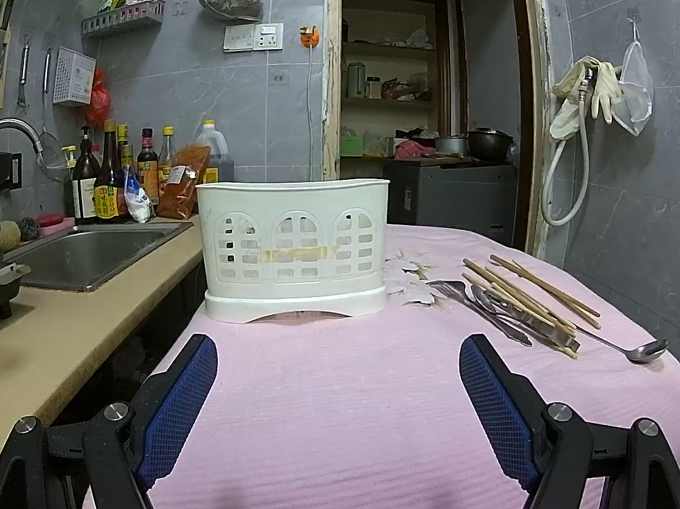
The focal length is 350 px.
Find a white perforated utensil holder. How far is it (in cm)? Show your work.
Location: (292, 248)
Edges: (204, 253), (384, 248)
Span in pixels = √((384 - 204)² + (253 - 248)²) = 180 px
True span ≈ 17.5 cm
Distance from the camera = focal length · true span / span in pixels = 350 · 17.5 / 180 = 34.0 cm
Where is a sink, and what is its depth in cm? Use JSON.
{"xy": [97, 253], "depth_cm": 71.4}
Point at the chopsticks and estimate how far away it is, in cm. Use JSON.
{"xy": [532, 295], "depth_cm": 37.3}
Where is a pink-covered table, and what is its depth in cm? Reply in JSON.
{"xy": [361, 430], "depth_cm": 18.1}
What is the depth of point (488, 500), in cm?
12.3
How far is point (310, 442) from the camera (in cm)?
17.1
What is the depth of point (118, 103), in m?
0.883
